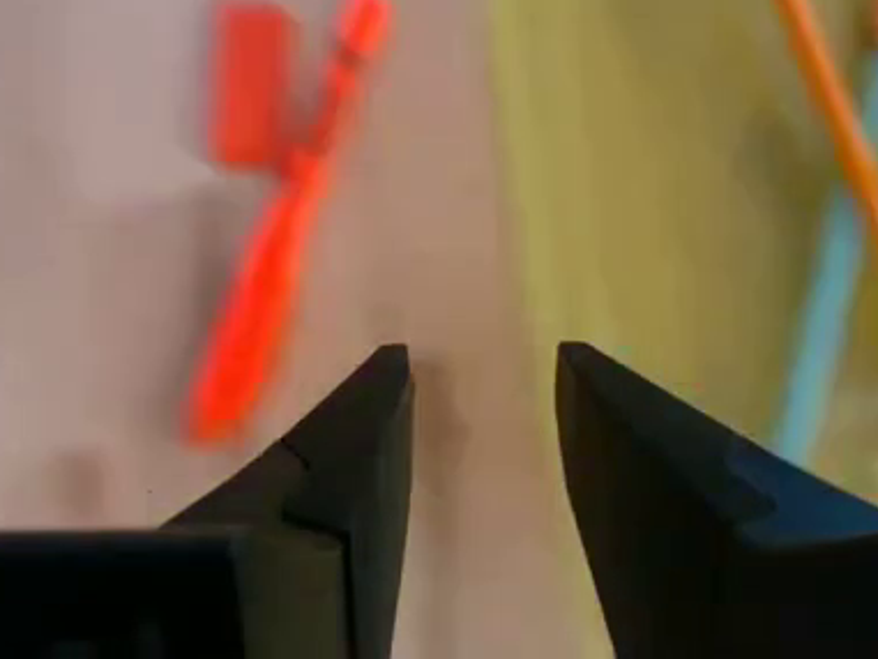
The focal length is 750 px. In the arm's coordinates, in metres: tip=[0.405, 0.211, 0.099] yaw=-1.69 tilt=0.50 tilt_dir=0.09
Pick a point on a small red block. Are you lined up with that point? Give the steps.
Small red block: pixel (252, 86)
Spot straight below the gripper: (502, 357)
Gap right in the image ≈ -0.072 m
Gap up in the image ≈ 0.077 m
Image right, in the arm's axes = (cos(yaw), sin(yaw)) = (cos(-1.69), sin(-1.69)) = (-0.119, -0.993)
Image up, in the arm's axes = (-sin(yaw), cos(yaw)) = (0.993, -0.119)
Move = gap right · image right + gap up · image up = -0.072 · (-0.119, -0.993) + 0.077 · (0.993, -0.119) = (0.085, 0.062) m
New position = tip + move = (0.405, 0.211) + (0.085, 0.062) = (0.490, 0.273) m
Length of the move = √(0.085² + 0.062²) = 0.105 m
Lined up (within 0.02 m)? 0.105 ≥ 0.02, so no
